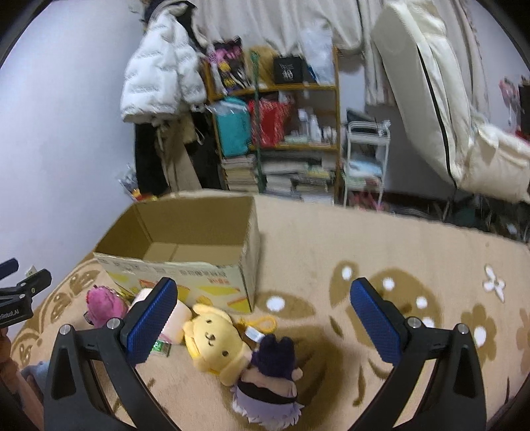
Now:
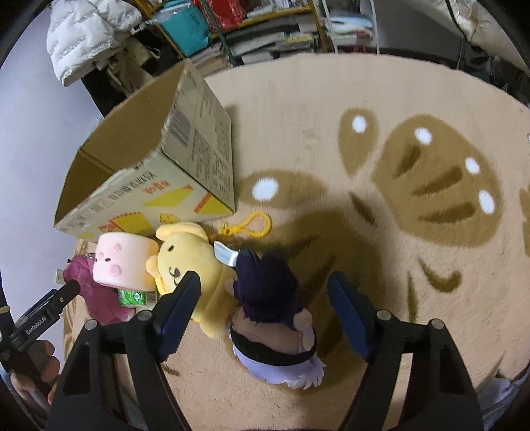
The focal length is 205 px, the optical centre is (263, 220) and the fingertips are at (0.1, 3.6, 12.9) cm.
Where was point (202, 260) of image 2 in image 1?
[233, 335]
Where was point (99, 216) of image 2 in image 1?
[152, 275]
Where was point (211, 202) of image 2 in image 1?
[242, 302]
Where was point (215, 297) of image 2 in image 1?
[236, 359]
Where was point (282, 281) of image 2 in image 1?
[288, 353]
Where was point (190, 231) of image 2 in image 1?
[222, 315]
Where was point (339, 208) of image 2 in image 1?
[321, 325]
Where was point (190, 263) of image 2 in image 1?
[225, 334]
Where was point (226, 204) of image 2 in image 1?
[250, 306]
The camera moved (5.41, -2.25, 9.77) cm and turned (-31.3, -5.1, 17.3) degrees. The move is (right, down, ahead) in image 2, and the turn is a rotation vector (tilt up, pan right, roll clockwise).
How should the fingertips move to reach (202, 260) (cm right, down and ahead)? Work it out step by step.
Same point in image 1: (233, 335)
Lens distortion: significant, but it mostly cancels in the depth
Without the rotation = (233, 335) rotated by (31.3, 5.1, -17.3) degrees = (269, 215)
Parallax in x = 269 - 202 = 67 px
Pixels from centre = 269 - 263 = 6 px
Depth = (focal length · move right - pixels from centre · move ahead) / parallax = (205 · 5.41 - 6 · 9.77) / 67 = (1109.05 - 58.62) / 67 = 1050.43 / 67 = 15.7 cm
Right of the camera ≈ -4.9 cm
Down from the camera ≈ 3.2 cm
Offset = (right, down, depth) - fingertips = (-4.9, 3.2, 15.7) - (0.1, 3.6, 12.9) = (-5.0, -0.4, 2.8) cm
Between the fingers? no
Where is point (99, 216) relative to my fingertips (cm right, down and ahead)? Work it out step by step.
Same point in image 1: (152, 275)
Lens distortion: too large to triangulate
Estimated depth ≈ 15.8 cm
Right of the camera ≈ -16.7 cm
Down from the camera ≈ -0.4 cm
Offset = (right, down, depth) - fingertips = (-16.7, -0.4, 15.8) - (0.1, 3.6, 12.9) = (-16.8, -4.0, 2.9) cm
Between the fingers? no
